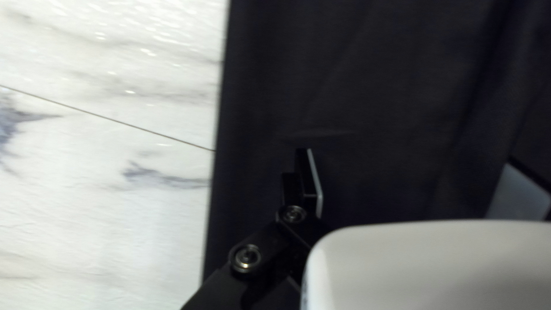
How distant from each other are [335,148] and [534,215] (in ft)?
0.288

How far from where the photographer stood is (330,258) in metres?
0.073

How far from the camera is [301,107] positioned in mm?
164

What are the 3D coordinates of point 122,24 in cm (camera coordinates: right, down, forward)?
(-7.3, -6.7, 15.4)

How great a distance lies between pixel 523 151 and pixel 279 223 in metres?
0.147

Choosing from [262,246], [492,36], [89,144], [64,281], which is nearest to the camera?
[262,246]

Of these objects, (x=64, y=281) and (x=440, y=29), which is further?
(x=64, y=281)

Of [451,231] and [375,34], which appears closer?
[451,231]

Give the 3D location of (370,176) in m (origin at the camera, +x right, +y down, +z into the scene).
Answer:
(0.059, 0.012, 0.173)

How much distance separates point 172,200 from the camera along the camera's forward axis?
18.5 cm

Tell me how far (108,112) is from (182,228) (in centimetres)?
8.1

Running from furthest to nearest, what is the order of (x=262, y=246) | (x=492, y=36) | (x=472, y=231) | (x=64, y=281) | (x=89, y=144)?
1. (x=64, y=281)
2. (x=89, y=144)
3. (x=492, y=36)
4. (x=262, y=246)
5. (x=472, y=231)

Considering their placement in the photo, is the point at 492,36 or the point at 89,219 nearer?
the point at 492,36

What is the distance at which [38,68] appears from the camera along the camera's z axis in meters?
0.165

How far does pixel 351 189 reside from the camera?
0.578 feet

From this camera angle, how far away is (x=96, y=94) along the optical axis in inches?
6.58

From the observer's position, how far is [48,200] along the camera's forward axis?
191 millimetres

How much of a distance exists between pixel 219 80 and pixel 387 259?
122mm

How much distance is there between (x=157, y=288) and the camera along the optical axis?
20.7cm

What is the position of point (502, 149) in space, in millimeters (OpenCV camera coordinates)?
(124, -4, 160)

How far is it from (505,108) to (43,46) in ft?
0.797

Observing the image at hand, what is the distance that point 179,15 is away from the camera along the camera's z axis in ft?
0.495

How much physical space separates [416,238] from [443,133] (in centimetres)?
11.1
